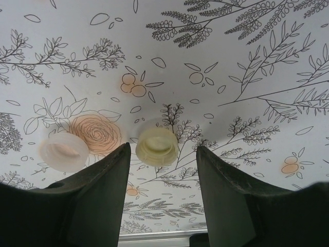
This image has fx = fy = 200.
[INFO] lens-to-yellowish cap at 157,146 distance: 0.154 m.
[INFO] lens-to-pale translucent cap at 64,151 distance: 0.152 m.
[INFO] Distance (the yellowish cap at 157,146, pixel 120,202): 0.051 m.
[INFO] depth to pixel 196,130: 0.146 m.
